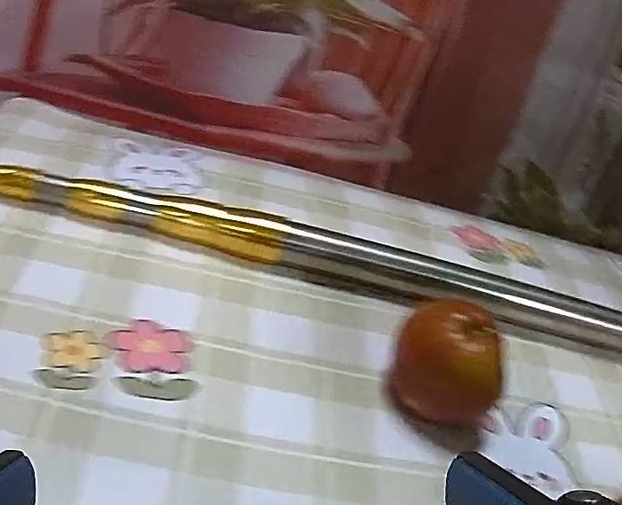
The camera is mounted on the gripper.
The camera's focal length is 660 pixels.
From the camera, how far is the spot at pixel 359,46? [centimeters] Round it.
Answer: 67
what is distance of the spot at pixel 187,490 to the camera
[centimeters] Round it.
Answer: 27
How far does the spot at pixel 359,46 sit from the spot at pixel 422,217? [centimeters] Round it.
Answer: 23
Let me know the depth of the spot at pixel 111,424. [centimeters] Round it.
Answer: 28
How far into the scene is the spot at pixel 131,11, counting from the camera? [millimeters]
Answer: 614
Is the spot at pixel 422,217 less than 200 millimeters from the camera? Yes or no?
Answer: no
